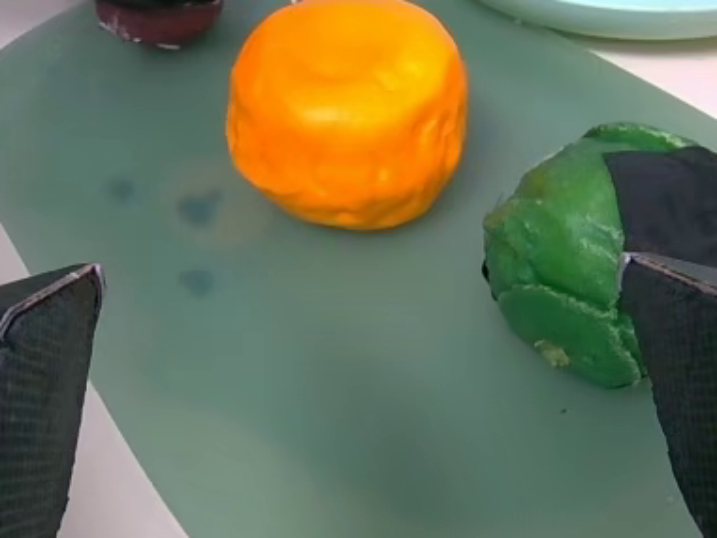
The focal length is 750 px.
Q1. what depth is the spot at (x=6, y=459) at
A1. 6.6 centimeters

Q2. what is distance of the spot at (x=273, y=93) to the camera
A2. 19.4 centimeters

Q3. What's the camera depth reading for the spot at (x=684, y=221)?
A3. 16.0 centimeters

